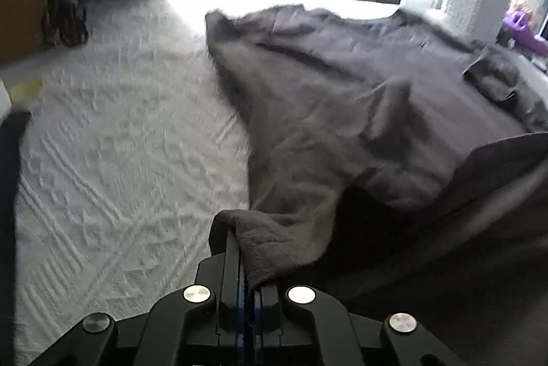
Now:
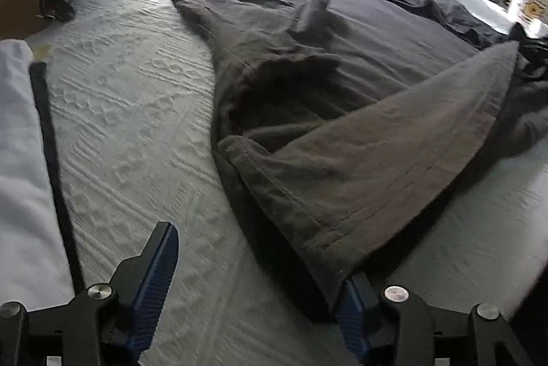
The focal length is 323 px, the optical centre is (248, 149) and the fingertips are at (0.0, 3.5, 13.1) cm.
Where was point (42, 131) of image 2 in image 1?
out of view
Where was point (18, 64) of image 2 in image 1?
out of view
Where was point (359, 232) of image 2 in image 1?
out of view
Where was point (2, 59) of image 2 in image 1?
out of view
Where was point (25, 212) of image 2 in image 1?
out of view
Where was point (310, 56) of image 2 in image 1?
[386, 184]
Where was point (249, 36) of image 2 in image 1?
[305, 135]
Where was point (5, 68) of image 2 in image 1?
out of view
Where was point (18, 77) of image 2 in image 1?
out of view
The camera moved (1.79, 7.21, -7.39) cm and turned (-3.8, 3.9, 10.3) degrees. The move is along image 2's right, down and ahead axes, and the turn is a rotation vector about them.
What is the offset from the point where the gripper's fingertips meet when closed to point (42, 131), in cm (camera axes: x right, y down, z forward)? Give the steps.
In image 1: out of view, so can't triangulate
Estimated depth ~ 18.1 cm
Right of the camera ~ -13.6 cm
Down from the camera ~ -1.2 cm
Offset = (right, down, depth) - fingertips = (-13.6, -1.2, 18.1) - (0.0, 3.5, 13.1) = (-13.6, -4.7, 5.0) cm
Between the fingers? no
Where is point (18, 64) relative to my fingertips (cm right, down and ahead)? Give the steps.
In image 1: out of view, so can't triangulate
Estimated depth ~ 19.8 cm
Right of the camera ~ -17.9 cm
Down from the camera ~ -6.6 cm
Offset = (right, down, depth) - fingertips = (-17.9, -6.6, 19.8) - (0.0, 3.5, 13.1) = (-17.9, -10.1, 6.7) cm
Between the fingers? no
